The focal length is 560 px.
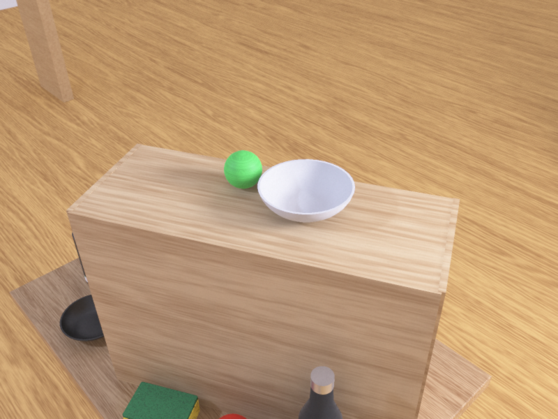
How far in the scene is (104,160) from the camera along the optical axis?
2.736 m

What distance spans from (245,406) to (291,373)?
13.9cm

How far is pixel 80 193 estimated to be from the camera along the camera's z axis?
2520 mm

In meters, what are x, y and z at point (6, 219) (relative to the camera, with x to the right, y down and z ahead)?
(-1.146, 0.043, 2.372)

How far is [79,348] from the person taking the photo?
103.9 centimetres

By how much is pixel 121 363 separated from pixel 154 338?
12.1 centimetres

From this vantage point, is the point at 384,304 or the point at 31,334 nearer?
the point at 384,304

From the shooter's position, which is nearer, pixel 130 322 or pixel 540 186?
pixel 130 322

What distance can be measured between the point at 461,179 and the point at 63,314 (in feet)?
6.427

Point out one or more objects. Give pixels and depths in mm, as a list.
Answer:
- bowl (306,190): 792 mm
- ball (243,169): 768 mm

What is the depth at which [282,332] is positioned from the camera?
76.1 cm

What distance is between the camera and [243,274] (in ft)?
2.365

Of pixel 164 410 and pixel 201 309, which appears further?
pixel 164 410

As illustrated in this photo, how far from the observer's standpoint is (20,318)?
75.74 inches

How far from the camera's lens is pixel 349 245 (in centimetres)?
70.1

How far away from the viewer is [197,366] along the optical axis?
877mm

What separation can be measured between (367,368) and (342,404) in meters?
0.099

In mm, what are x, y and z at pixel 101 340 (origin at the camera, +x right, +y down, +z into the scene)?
(-332, 245, 1054)
